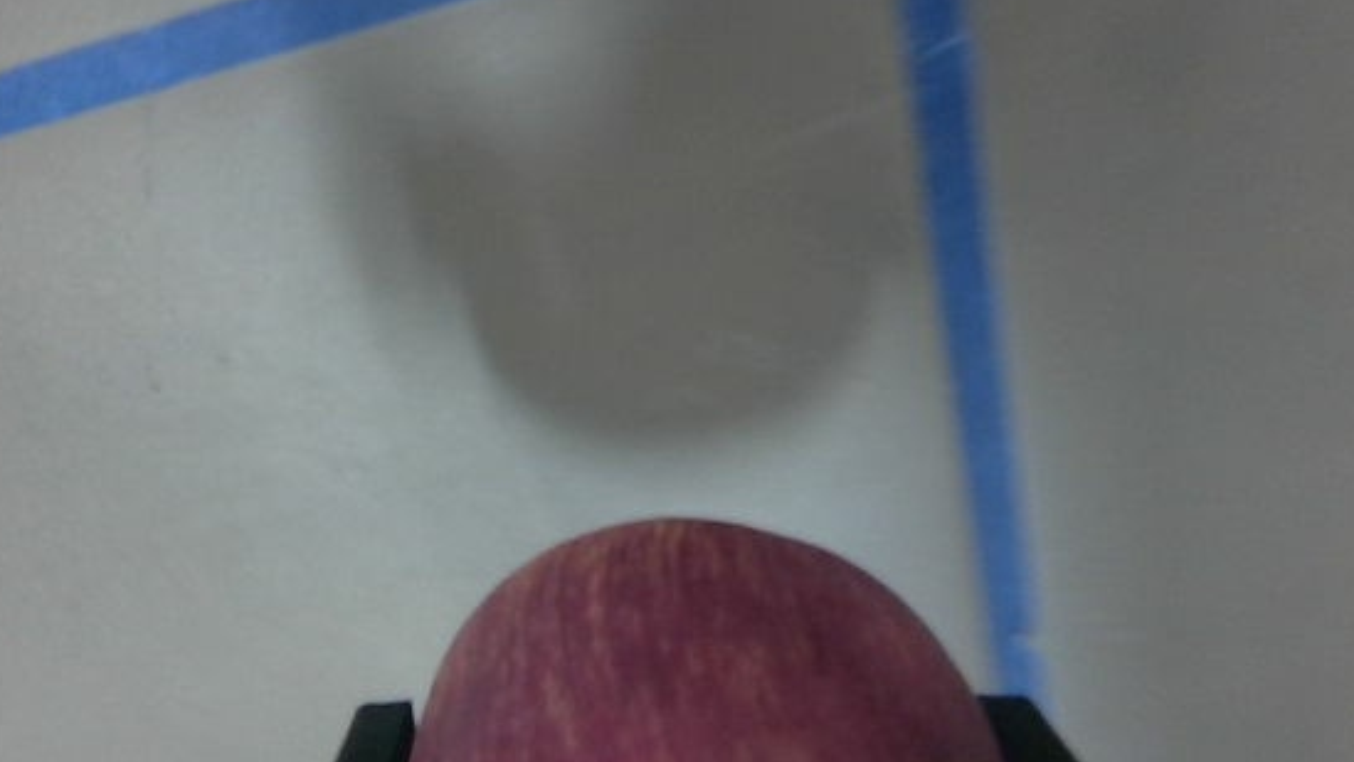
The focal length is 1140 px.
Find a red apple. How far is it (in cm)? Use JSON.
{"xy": [689, 723], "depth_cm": 12.9}
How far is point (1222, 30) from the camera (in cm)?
17.8
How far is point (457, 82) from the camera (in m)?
0.185
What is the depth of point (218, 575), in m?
0.230
